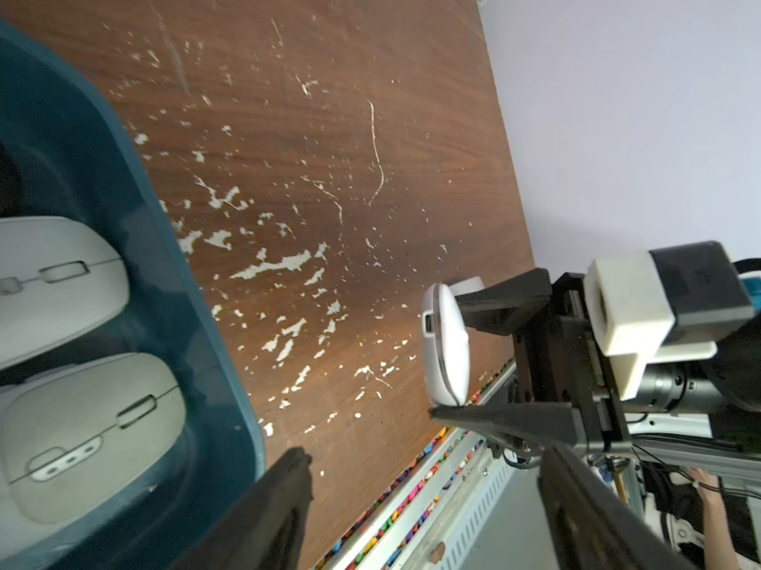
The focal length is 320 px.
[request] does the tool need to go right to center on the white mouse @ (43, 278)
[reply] no
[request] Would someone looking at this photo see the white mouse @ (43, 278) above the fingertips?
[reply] Yes.
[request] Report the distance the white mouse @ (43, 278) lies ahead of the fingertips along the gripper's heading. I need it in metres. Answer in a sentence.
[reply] Measured along the approach axis, the fingertips are short of the white mouse @ (43, 278) by 0.065 metres.
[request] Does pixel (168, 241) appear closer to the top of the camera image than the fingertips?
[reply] Yes.
